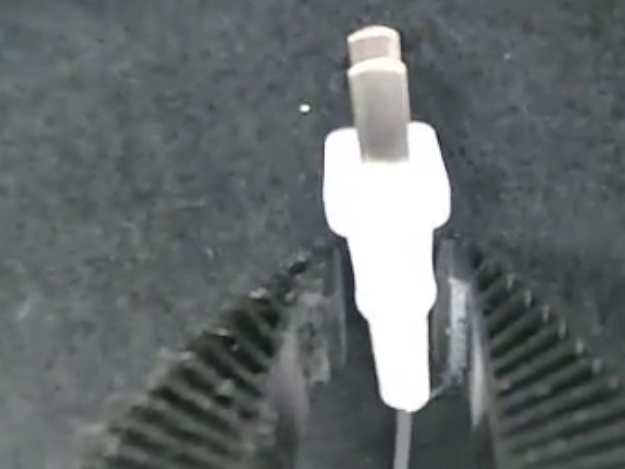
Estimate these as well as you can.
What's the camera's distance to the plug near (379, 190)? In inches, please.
~4.1 inches
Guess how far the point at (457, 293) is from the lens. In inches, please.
~4.5 inches
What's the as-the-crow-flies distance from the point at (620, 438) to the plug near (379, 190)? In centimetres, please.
~4.0 centimetres
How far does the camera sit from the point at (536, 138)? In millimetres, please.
~113 millimetres
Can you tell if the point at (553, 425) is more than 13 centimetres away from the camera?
no
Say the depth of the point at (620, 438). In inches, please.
~3.5 inches
